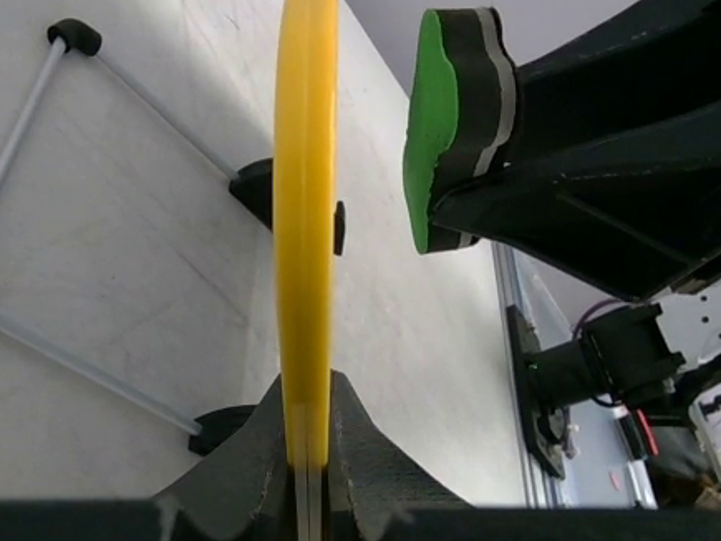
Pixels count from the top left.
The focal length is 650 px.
Kindly provide the distance between the point at (x=567, y=238) and the point at (x=340, y=186). (Unit: m) -> 0.279 m.
Estimate the distance from the camera to the point at (x=508, y=334). (Unit: m) -> 0.705 m.
Tell me the distance from the camera to the point at (x=340, y=186). (Unit: m) -> 0.467 m.
Looking at this photo, would you say the point at (x=289, y=402) is nearer to the camera than the point at (x=546, y=248)? -> Yes.
I'd like the distance from the camera to the point at (x=567, y=238). (Unit: m) -> 0.204 m.
Measure the point at (x=508, y=334) to the point at (x=546, y=248), straight line. (Unit: m) -> 0.513 m.
Distance between the point at (x=400, y=53) and the point at (x=33, y=272) please
(Unit: m) -> 0.633 m.
So how far away from us is the point at (x=400, y=53) in this picture (m)? -> 0.773 m.
